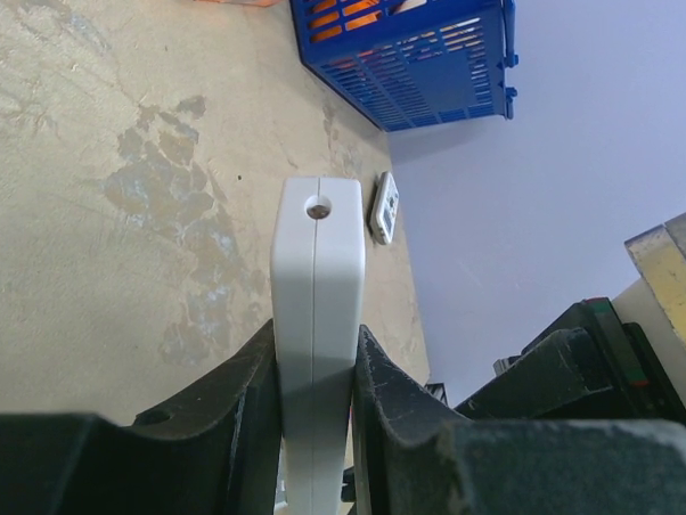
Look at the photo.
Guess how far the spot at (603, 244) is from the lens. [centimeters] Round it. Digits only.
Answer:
72
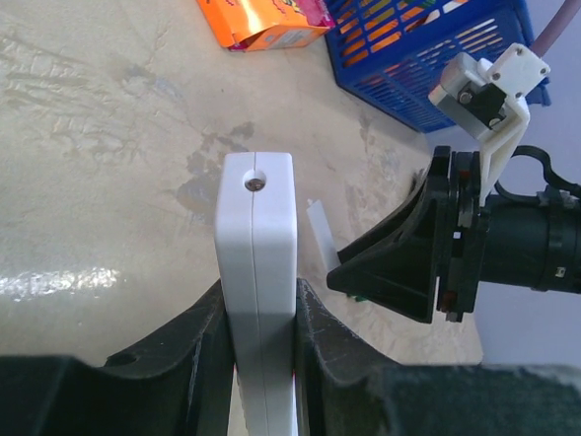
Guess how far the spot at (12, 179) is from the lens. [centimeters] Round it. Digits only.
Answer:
18
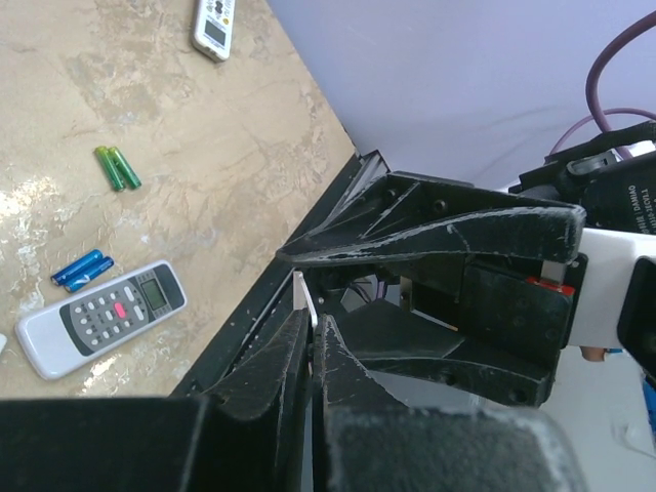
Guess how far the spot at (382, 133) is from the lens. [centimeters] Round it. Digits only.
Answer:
77
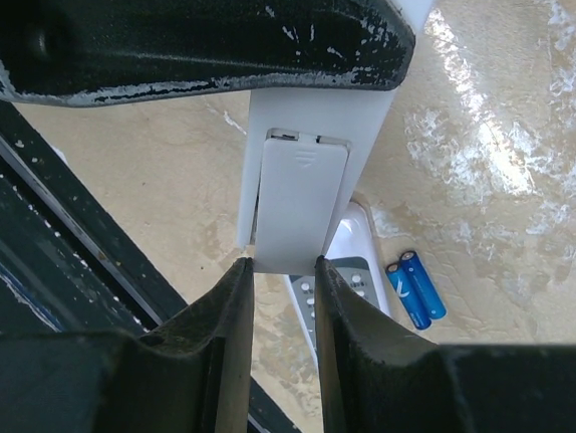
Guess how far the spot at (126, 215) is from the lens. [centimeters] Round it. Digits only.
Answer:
25
